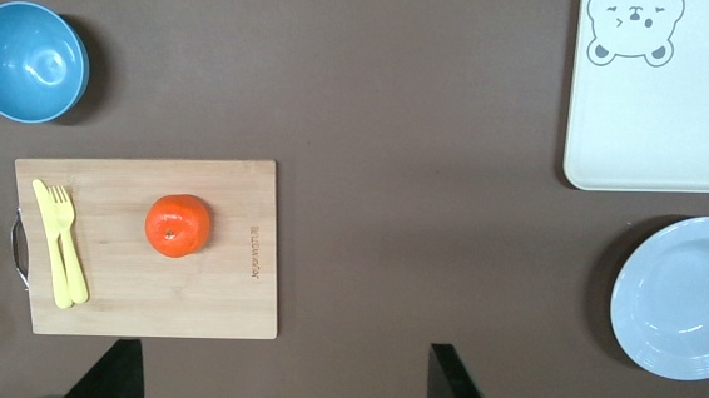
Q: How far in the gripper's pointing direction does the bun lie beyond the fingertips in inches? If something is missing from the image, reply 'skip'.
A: skip
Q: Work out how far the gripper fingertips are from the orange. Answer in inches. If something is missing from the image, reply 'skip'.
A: 16.7
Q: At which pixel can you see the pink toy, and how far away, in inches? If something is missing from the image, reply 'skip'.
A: skip
